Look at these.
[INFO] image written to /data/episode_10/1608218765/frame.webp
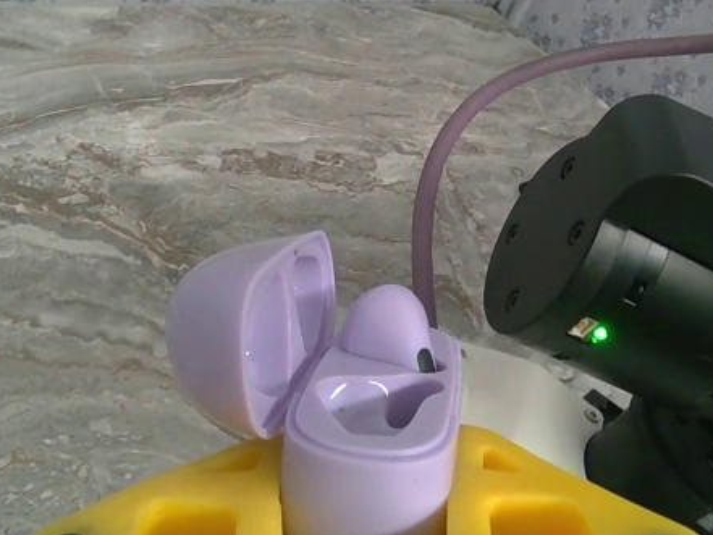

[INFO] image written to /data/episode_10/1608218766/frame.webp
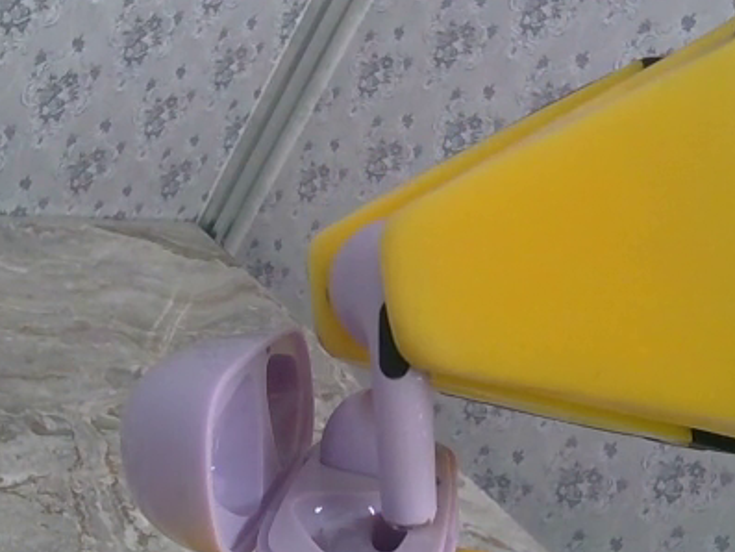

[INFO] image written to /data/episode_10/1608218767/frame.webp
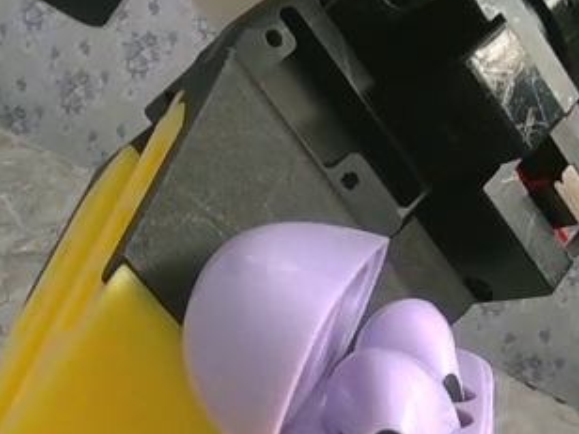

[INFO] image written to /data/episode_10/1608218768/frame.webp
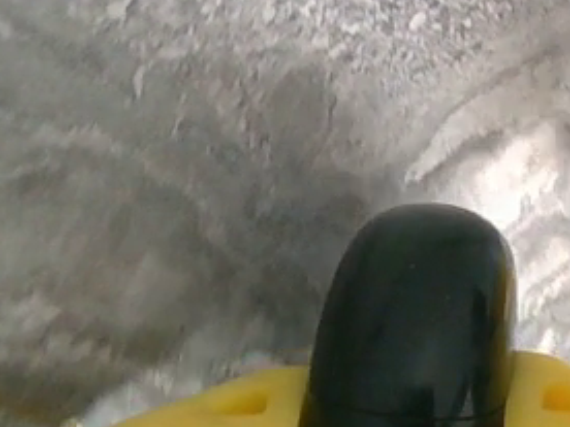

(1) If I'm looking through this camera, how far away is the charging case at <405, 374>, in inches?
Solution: 3.0 inches
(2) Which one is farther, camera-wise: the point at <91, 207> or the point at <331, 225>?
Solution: the point at <331, 225>
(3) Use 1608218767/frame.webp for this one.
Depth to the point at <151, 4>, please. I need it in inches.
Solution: 28.0 inches
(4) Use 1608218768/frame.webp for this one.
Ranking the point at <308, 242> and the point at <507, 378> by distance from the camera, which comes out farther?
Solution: the point at <308, 242>
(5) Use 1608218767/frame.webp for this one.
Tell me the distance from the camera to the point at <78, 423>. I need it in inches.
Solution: 4.1 inches
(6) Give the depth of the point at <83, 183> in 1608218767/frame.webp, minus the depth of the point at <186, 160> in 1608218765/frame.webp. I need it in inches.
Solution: 10.3 inches
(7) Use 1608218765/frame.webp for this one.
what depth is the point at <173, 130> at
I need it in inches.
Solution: 16.9 inches
